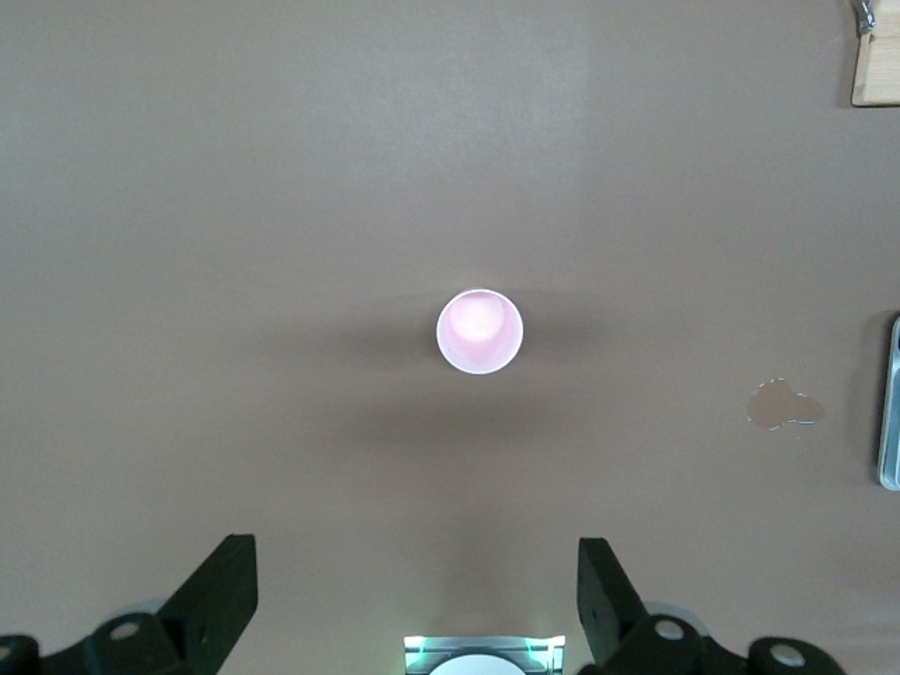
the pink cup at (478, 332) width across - 8.8cm
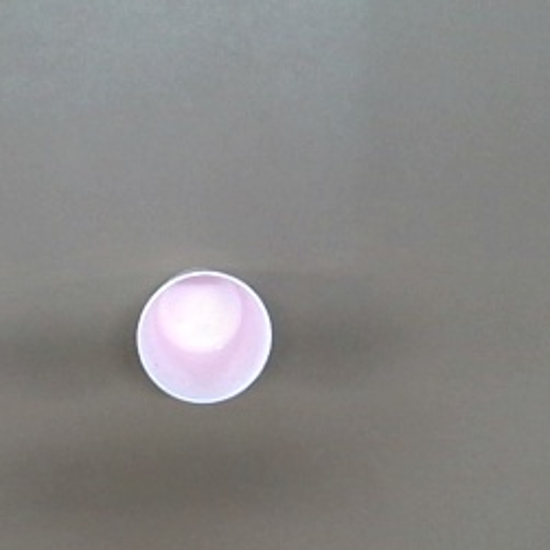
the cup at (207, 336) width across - 8.9cm
